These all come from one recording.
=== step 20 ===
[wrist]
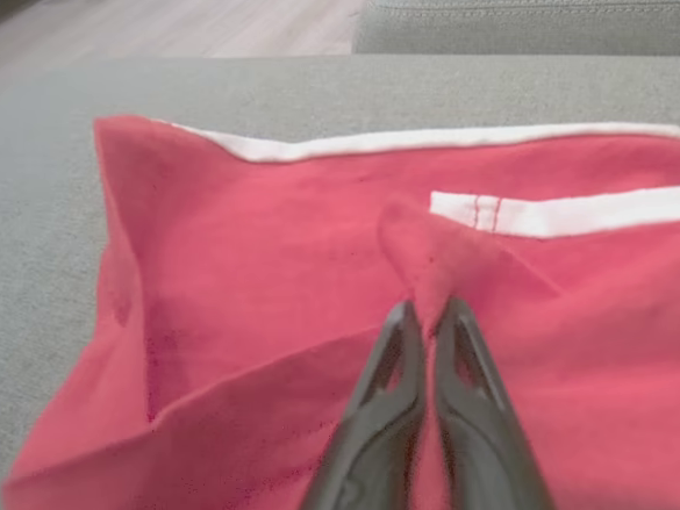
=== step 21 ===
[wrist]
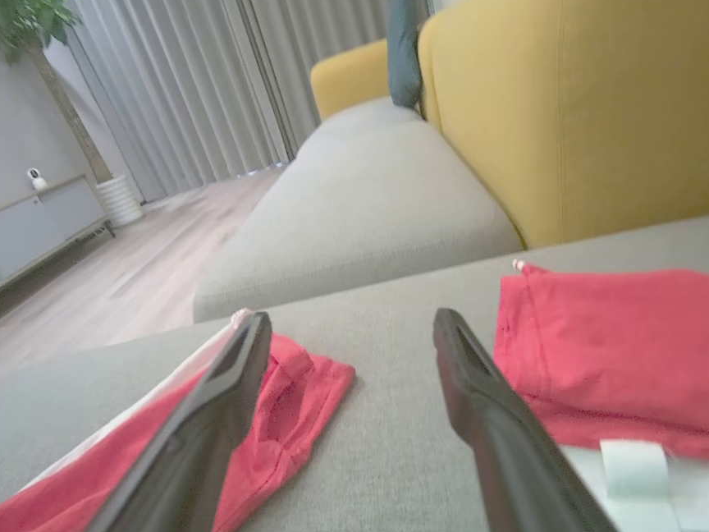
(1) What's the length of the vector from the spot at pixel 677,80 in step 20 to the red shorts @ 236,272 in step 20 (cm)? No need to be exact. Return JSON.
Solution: {"value_cm": 22}
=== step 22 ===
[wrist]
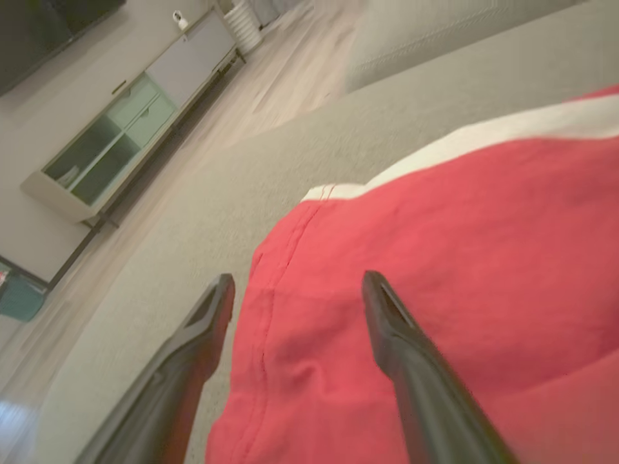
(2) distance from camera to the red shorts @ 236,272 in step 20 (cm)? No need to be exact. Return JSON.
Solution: {"value_cm": 15}
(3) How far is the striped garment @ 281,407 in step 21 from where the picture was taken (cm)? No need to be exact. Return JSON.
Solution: {"value_cm": 27}
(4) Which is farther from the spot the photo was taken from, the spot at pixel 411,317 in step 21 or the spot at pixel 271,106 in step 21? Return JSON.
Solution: {"value": "spot at pixel 271,106 in step 21"}
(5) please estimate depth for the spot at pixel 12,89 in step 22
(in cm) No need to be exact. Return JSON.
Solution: {"value_cm": 179}
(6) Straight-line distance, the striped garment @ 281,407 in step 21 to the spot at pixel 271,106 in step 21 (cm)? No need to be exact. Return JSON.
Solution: {"value_cm": 369}
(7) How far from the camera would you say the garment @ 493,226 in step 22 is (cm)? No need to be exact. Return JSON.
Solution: {"value_cm": 10}
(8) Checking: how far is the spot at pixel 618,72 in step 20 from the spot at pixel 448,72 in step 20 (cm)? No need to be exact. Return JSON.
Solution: {"value_cm": 9}
